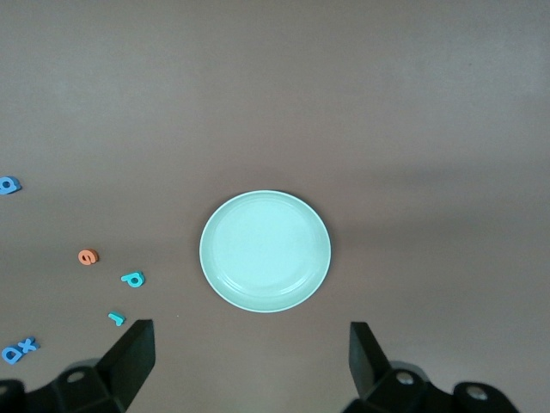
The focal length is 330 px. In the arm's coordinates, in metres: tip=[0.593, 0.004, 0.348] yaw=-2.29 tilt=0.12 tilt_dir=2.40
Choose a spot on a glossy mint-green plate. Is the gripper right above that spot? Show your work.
Glossy mint-green plate: at (264, 241)
Spot straight below the gripper: (268, 195)
Error right in the image ≈ -0.007 m
Error up in the image ≈ -0.074 m
Image right, in the arm's axes = (cos(yaw), sin(yaw)) = (cos(-2.29), sin(-2.29)) = (-0.659, -0.752)
Image up, in the arm's axes = (-sin(yaw), cos(yaw)) = (0.752, -0.659)
Move = error right × image right + error up × image up = -0.007 × (-0.659, -0.752) + (-0.074) × (0.752, -0.659) = (-0.051, 0.054) m
New position = tip + move = (0.593, 0.004) + (-0.051, 0.054) = (0.542, 0.058) m
Length of the move = √((-0.051)² + 0.054²) = 0.074 m
Lined up (within 0.02 m)? 0.074 ≥ 0.02, so no
